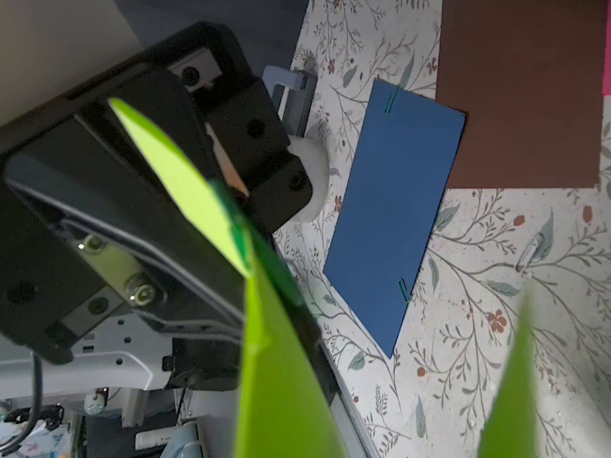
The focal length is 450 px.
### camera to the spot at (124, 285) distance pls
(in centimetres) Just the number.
15.4

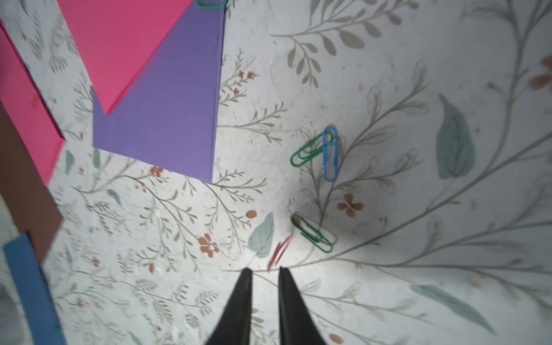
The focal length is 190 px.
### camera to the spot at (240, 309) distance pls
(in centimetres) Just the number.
6.8

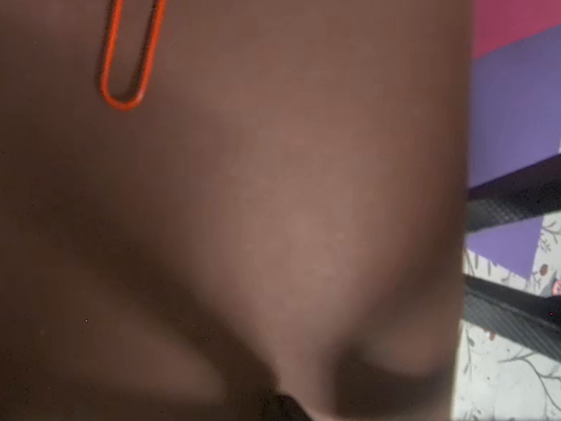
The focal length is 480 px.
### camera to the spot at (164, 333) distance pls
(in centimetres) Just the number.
9.9

